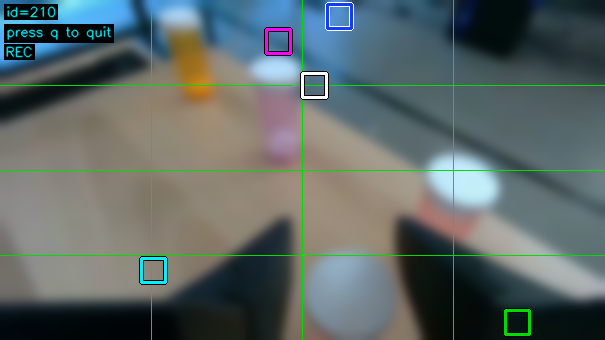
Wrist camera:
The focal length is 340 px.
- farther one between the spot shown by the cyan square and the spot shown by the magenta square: the spot shown by the magenta square
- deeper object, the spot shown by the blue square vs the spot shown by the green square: the spot shown by the blue square
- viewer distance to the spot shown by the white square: 2.04 m
